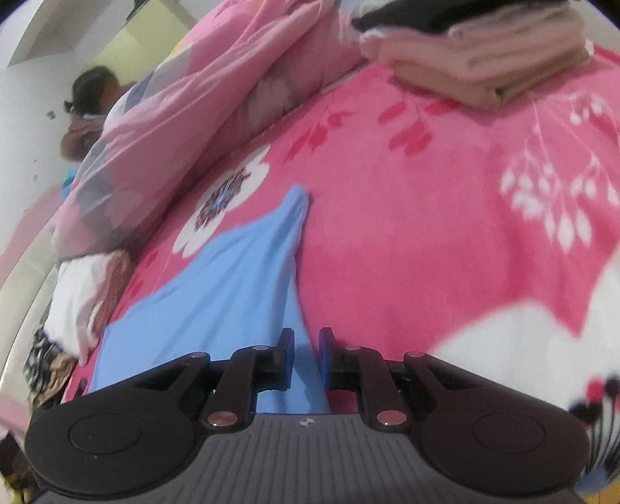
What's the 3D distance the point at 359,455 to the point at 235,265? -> 24.7 cm
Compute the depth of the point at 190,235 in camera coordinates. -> 49.1 cm
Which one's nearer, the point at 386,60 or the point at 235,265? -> the point at 235,265
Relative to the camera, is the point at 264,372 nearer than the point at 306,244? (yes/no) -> yes
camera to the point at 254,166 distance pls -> 48.6 cm
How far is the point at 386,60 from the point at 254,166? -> 28.7 cm
